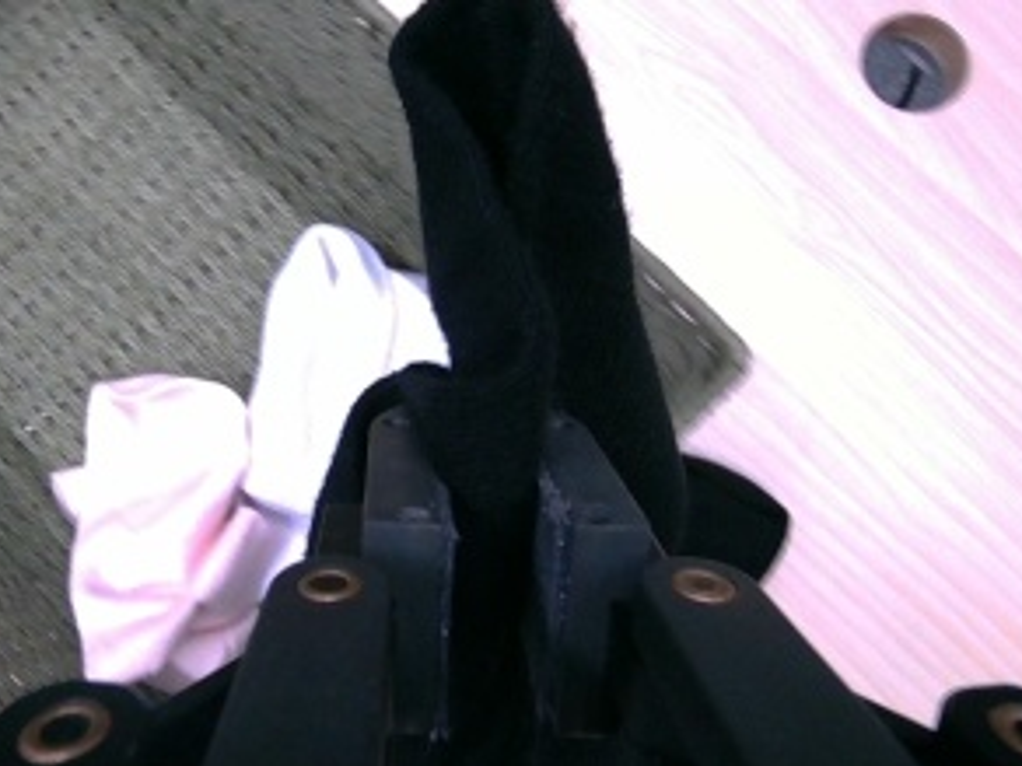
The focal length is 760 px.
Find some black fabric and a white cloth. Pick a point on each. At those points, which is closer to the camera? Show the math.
Black fabric: pixel (516, 173), depth ≈ 10.4 cm
White cloth: pixel (187, 498), depth ≈ 30.9 cm
Compare the depths: 10.4 < 30.9
Closer to the camera: black fabric
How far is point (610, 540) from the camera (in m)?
0.077
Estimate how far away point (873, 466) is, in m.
0.339
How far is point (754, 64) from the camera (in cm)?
35.9
